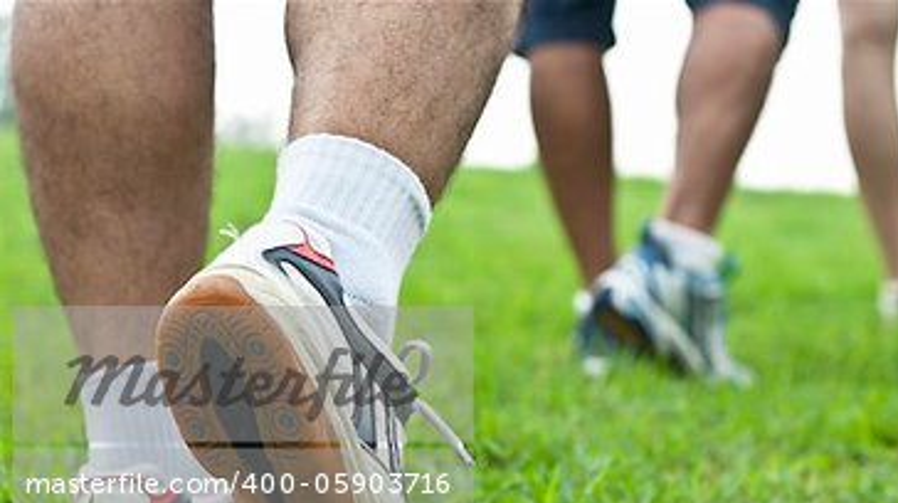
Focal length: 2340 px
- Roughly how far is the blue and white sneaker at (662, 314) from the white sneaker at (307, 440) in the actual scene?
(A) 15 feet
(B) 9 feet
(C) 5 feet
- C
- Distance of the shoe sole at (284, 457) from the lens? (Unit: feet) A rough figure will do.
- 4 feet
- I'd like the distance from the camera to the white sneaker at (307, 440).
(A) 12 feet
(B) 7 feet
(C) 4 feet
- C
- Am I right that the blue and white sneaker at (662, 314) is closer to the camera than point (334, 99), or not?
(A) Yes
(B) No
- B
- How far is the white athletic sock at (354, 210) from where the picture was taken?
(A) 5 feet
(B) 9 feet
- A
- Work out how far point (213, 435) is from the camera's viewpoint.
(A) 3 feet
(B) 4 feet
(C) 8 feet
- B
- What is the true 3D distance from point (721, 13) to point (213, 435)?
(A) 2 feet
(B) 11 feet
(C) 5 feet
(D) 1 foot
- C
